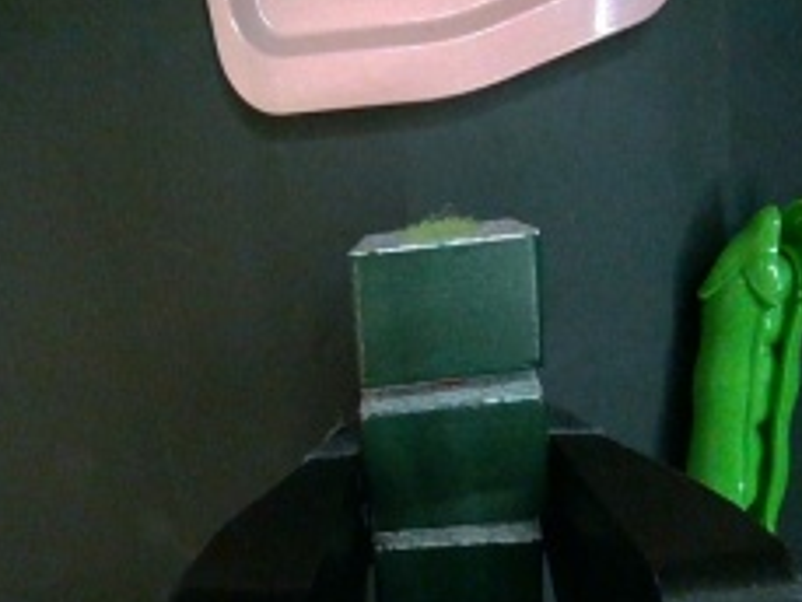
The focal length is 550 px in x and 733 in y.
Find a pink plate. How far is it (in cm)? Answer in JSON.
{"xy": [429, 5], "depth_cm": 17.7}
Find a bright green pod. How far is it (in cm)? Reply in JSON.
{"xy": [754, 355], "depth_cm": 17.7}
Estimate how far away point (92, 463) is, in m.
0.208
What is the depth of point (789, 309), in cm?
17.4
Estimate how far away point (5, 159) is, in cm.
19.0
